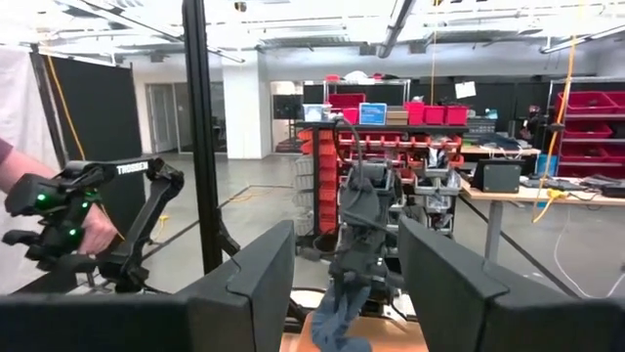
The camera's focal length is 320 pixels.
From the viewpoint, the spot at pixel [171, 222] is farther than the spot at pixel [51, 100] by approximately 1.6 metres.
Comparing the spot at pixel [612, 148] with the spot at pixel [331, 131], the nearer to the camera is the spot at pixel [331, 131].
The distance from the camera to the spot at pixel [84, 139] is 2.4 metres.
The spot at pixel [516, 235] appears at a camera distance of 3.5 metres.
